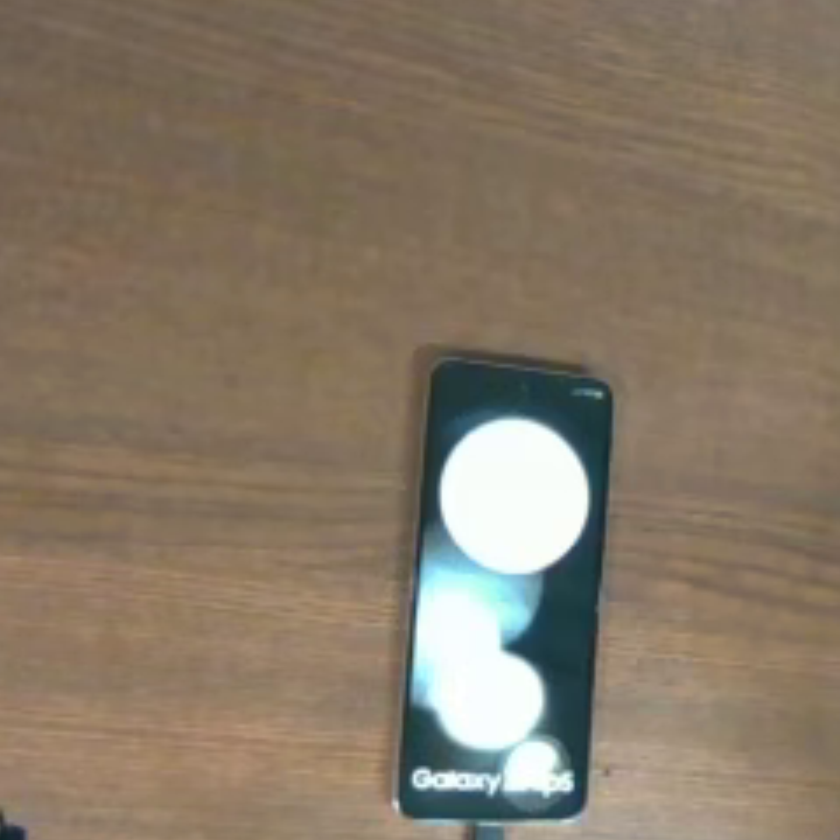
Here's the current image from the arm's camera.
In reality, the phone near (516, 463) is 0.07 m wide.
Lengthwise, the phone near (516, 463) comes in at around 0.17 m.
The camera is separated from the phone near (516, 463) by 0.42 m.
